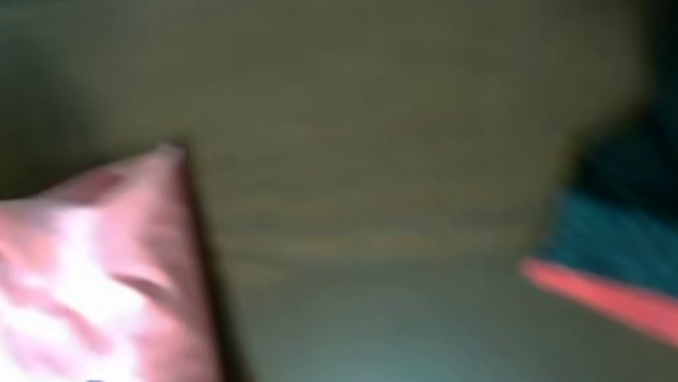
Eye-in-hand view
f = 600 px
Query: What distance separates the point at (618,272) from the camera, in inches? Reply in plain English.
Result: Along the camera's viewing axis, the point at (618,272) is 11 in out.
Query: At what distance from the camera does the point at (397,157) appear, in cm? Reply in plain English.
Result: The point at (397,157) sits 33 cm from the camera.
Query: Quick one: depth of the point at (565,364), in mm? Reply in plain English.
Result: The estimated depth of the point at (565,364) from the camera is 297 mm.
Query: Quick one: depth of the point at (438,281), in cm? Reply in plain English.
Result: Relative to the camera, the point at (438,281) sits at a depth of 32 cm.
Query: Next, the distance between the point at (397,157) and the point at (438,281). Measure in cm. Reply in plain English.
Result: distance from the point at (397,157) to the point at (438,281) is roughly 7 cm
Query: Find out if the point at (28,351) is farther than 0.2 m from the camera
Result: Yes
